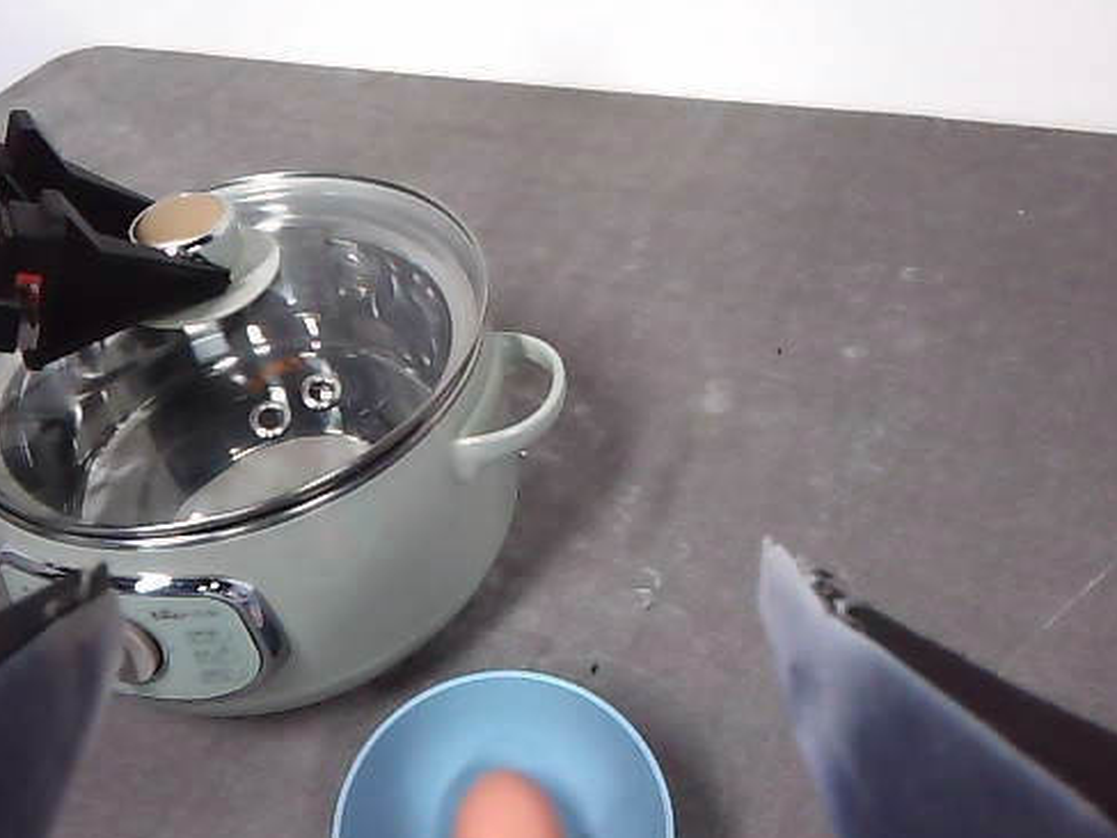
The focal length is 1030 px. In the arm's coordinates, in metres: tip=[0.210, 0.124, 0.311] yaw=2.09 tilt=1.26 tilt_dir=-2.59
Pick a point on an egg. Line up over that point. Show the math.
Egg: pixel (511, 827)
Spot straight below the gripper: below the picture
Error right in the picture ≈ 0.000 m
Error up in the picture ≈ 0.103 m
Picture right, in the arm's axes = (cos(yaw), sin(yaw)) = (cos(2.09), sin(2.09)) = (-0.496, 0.868)
Picture up, in the arm's axes = (-sin(yaw), cos(yaw)) = (-0.868, -0.496)
Move = error right × picture right + error up × picture up = 0.000 × (-0.496, 0.868) + 0.103 × (-0.868, -0.496) = (-0.089, -0.051) m
New position = tip + move = (0.210, 0.124) + (-0.089, -0.051) = (0.121, 0.073) m
Length of the move = √((-0.089)² + (-0.051)²) = 0.103 m
Lined up already (within 0.02 m)? 0.103 ≥ 0.02, so no
